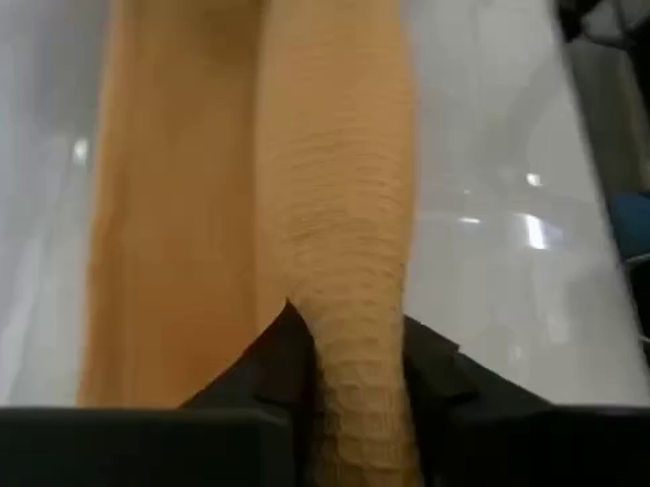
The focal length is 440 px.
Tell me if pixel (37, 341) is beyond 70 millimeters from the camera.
Yes
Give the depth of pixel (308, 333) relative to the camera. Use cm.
About 8.3 centimeters
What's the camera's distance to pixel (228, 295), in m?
About 0.165 meters
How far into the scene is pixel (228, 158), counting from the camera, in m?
About 0.184 meters
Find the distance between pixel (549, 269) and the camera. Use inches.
About 9.4 inches
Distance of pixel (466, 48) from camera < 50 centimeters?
Yes
